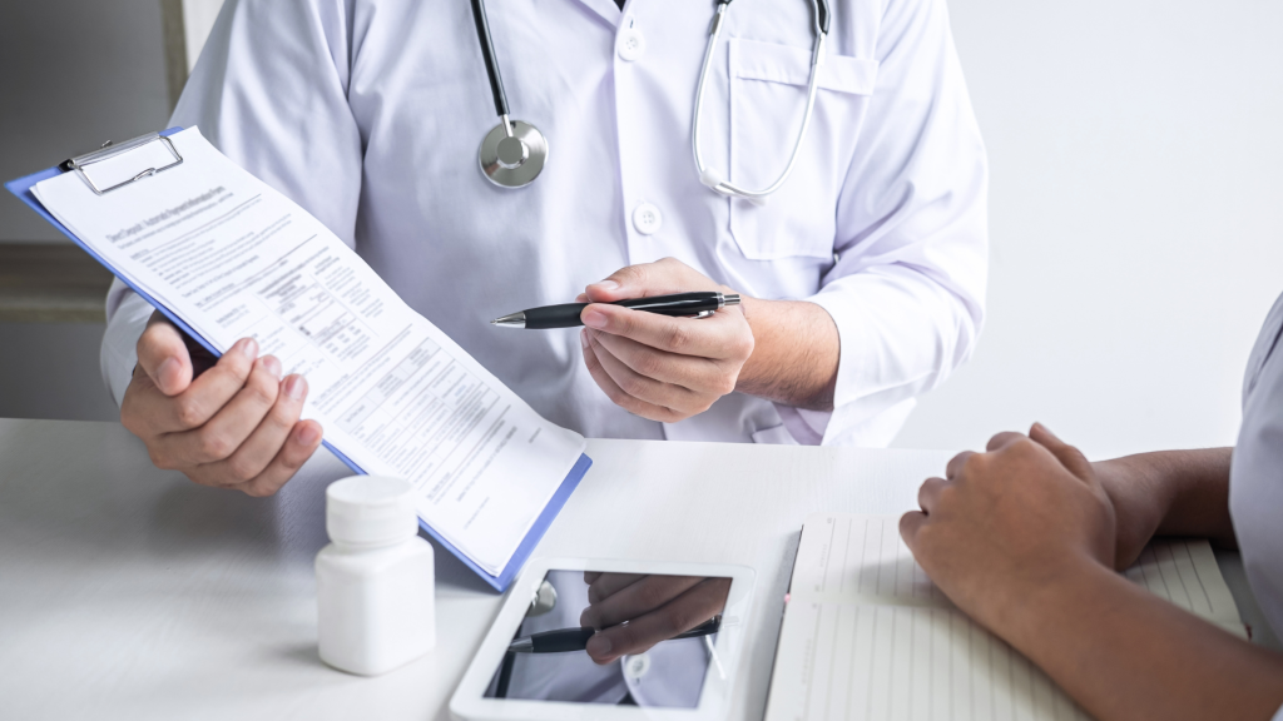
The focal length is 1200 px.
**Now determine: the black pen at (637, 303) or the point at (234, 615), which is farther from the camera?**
black pen at (637, 303)

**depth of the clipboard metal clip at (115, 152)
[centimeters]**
64.9

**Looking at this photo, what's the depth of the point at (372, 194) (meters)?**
0.956

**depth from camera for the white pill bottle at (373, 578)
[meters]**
0.546

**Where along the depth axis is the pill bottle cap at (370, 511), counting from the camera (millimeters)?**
537

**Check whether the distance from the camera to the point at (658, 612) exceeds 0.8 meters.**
No

